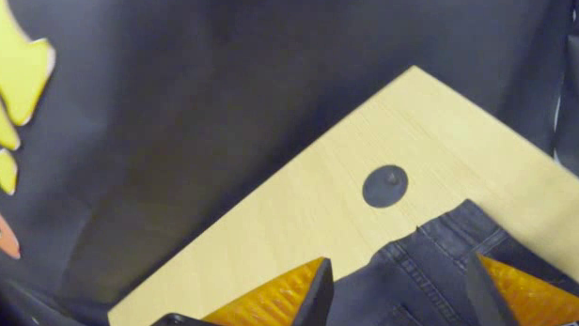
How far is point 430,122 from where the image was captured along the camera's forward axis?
320mm

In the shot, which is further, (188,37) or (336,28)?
(336,28)

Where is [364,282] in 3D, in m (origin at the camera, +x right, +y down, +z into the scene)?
(0.061, 0.128, 0.256)

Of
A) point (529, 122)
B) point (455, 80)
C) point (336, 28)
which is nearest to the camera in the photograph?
point (336, 28)

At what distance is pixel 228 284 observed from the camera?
1.331 feet

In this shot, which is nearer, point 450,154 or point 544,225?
point 544,225

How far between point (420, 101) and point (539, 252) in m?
0.256

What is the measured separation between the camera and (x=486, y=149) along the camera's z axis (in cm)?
25.0

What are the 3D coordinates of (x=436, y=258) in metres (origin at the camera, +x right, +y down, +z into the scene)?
(0.115, 0.094, 0.216)

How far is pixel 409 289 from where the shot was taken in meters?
0.218

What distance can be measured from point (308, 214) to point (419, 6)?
0.356 m

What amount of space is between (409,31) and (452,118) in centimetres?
17.4

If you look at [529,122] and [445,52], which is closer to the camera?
[445,52]

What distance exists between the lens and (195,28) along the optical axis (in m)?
0.302

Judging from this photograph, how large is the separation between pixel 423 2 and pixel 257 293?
0.428 m

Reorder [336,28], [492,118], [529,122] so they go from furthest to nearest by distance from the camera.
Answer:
[529,122]
[336,28]
[492,118]

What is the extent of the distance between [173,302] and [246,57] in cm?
48.8

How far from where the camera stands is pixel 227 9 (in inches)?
11.74

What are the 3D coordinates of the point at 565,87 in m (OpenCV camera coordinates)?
(0.664, -0.210, 0.485)

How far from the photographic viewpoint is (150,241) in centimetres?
52.5

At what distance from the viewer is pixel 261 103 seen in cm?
40.1

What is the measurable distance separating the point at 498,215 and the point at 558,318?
0.179 meters

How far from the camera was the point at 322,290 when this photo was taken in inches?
5.01
